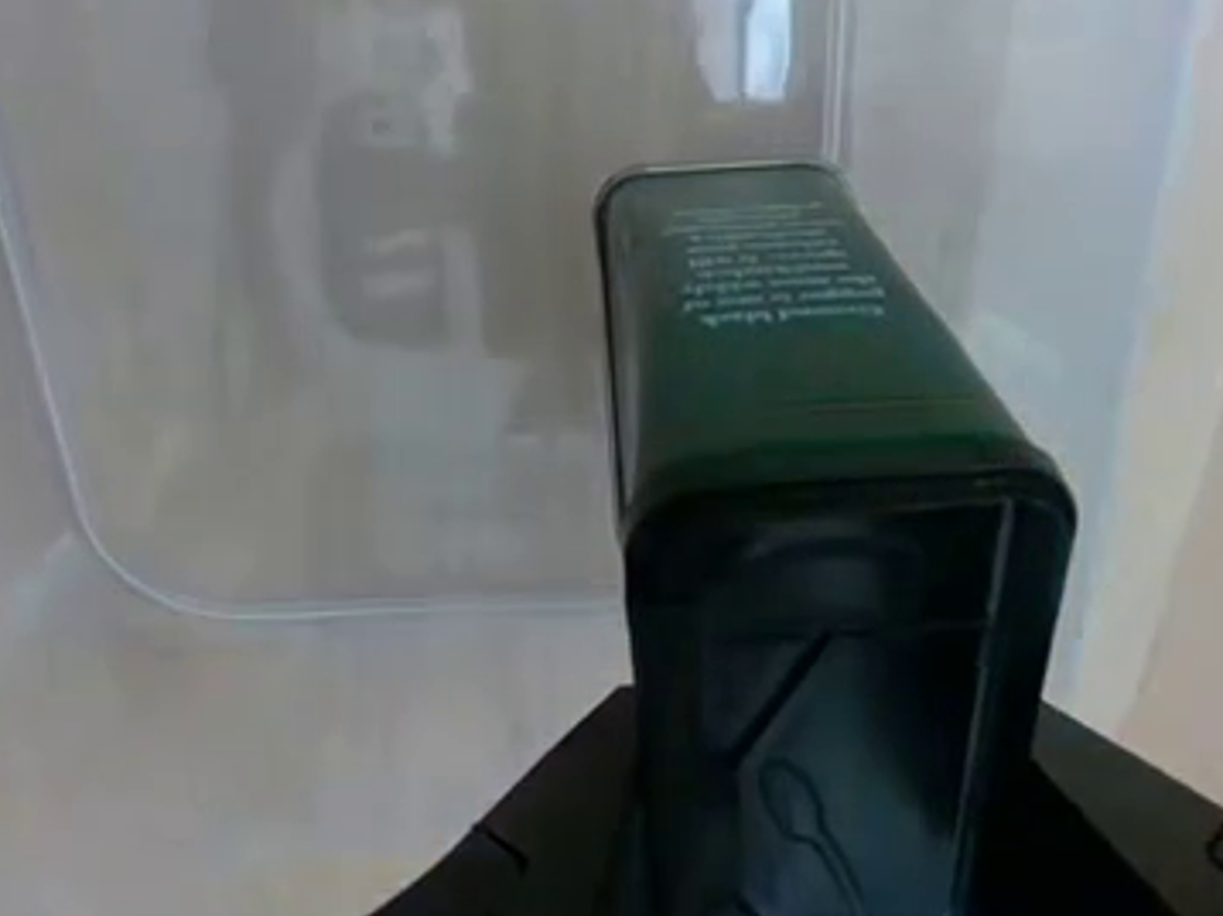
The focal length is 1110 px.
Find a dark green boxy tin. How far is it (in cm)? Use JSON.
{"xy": [842, 493], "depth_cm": 7.3}
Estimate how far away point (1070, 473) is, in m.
0.188
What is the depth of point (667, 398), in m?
0.086
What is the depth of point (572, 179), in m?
0.158
